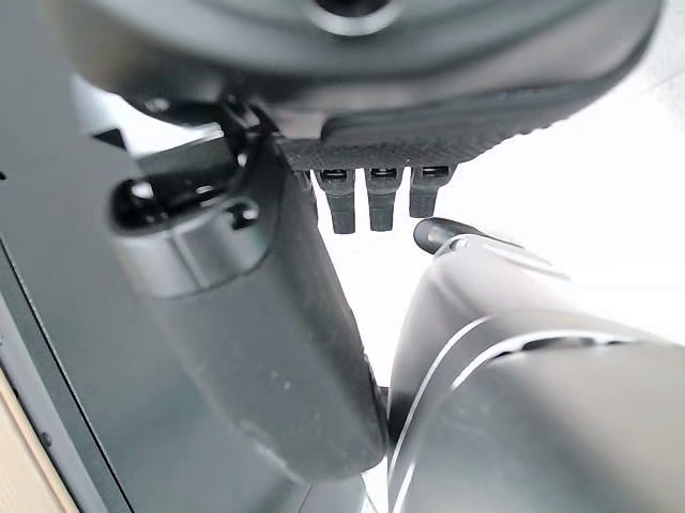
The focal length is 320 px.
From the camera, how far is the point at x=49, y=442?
26.7cm.
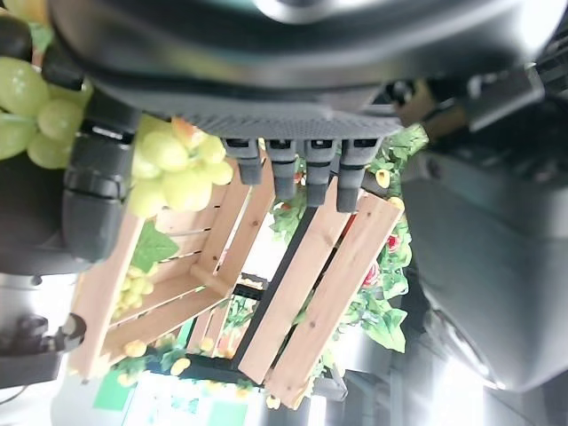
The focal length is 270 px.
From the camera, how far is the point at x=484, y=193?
5.6cm.
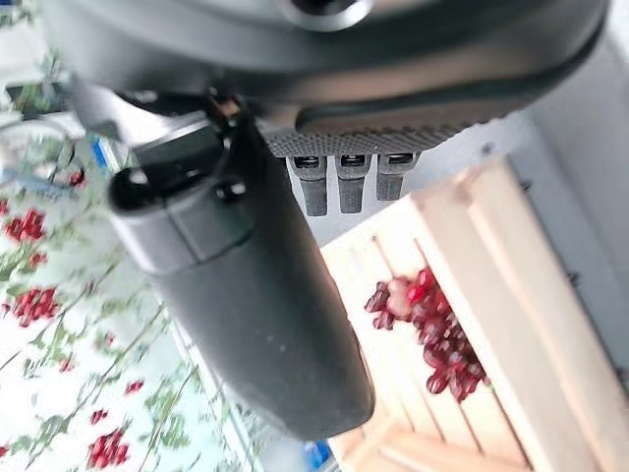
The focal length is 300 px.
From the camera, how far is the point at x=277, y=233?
6.4cm.
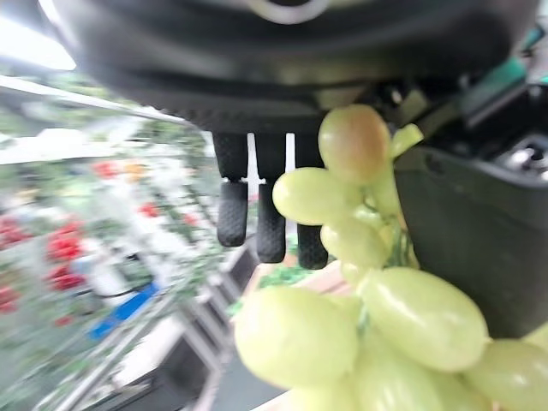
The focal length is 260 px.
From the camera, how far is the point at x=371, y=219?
8.1cm.
